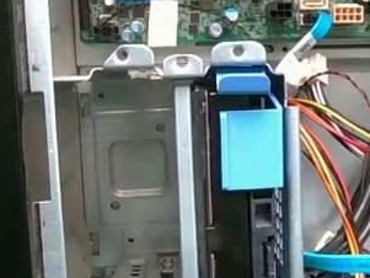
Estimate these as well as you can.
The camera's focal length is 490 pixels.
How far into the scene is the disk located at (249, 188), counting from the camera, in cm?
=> 15.9 cm.
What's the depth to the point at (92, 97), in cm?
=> 30.8 cm.
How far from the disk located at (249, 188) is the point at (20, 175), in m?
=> 0.069 m.
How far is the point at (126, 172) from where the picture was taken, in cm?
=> 31.5 cm.
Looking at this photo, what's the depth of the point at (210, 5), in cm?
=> 28.3 cm.
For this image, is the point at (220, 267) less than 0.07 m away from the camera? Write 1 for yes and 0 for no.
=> 0
